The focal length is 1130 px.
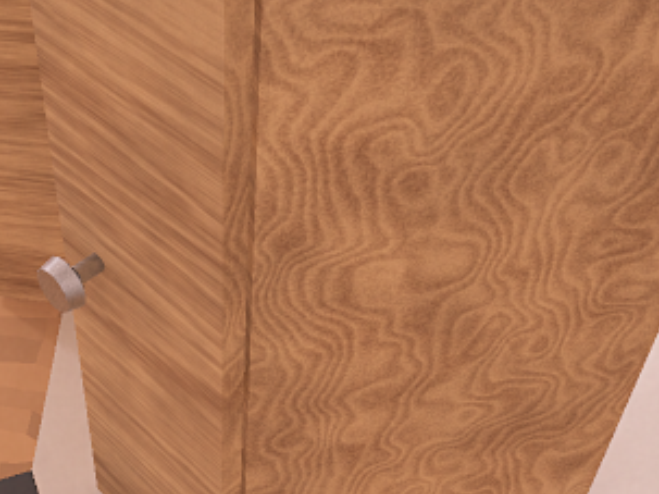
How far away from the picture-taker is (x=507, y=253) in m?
0.517

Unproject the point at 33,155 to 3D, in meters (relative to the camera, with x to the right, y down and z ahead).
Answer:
(-0.192, -0.060, 0.721)

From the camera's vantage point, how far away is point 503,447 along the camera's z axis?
2.095 feet

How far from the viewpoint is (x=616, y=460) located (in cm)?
77.0

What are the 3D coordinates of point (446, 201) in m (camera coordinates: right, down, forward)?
(0.047, -0.018, 0.478)

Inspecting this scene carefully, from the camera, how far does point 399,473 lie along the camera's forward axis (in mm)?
621

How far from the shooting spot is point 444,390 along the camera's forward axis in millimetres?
578

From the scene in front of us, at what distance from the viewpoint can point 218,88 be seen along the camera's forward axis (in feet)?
1.292

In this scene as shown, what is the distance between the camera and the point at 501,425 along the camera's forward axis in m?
0.621

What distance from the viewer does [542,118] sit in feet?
1.520

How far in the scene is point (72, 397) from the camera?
768 millimetres

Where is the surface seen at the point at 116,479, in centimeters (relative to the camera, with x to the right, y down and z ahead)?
(-12.9, 14.2, 67.9)
